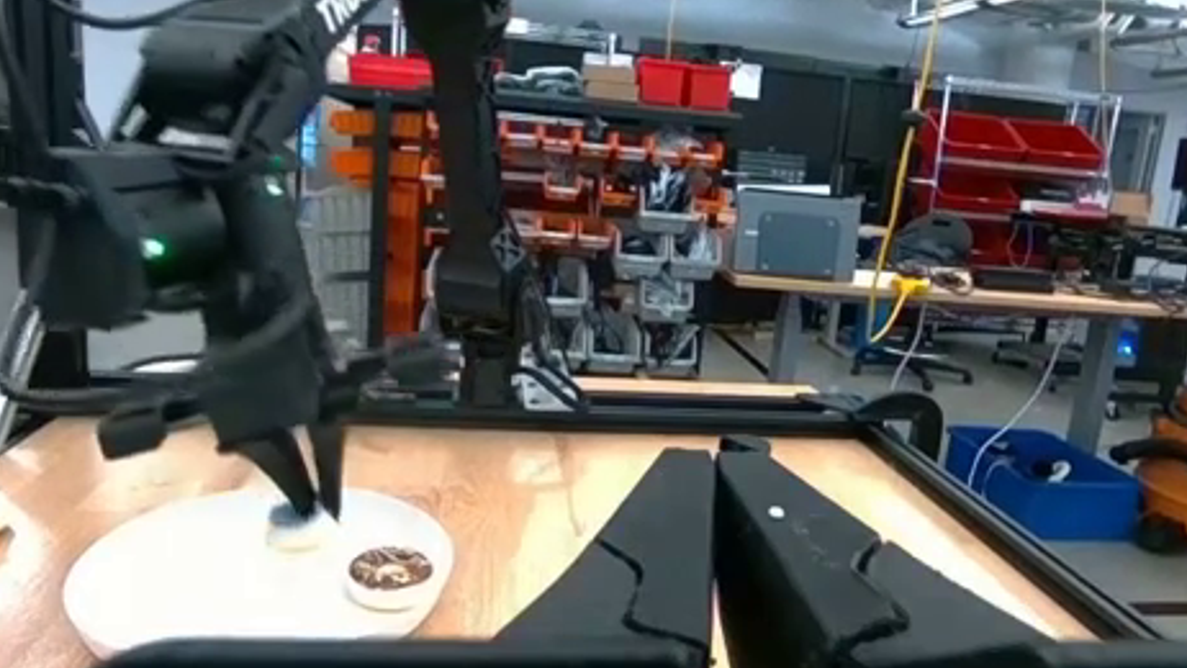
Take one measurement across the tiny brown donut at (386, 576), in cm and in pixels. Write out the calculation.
Real size ~ 4.3 cm
Edge pixels: (348, 578), (427, 578)
Size in the image = 427 - 348 = 79 px
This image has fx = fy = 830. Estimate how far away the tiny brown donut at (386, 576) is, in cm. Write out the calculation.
Depth = focal length * real size / size in the image = 830 * 4.3 / 79 = 45.2 cm
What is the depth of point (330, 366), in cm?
44.6
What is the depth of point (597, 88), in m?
2.37
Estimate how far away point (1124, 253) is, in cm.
345.1
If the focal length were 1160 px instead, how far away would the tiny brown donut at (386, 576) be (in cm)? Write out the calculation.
Depth = focal length * real size / size in the image = 1160 * 4.3 / 79 = 63.1 cm
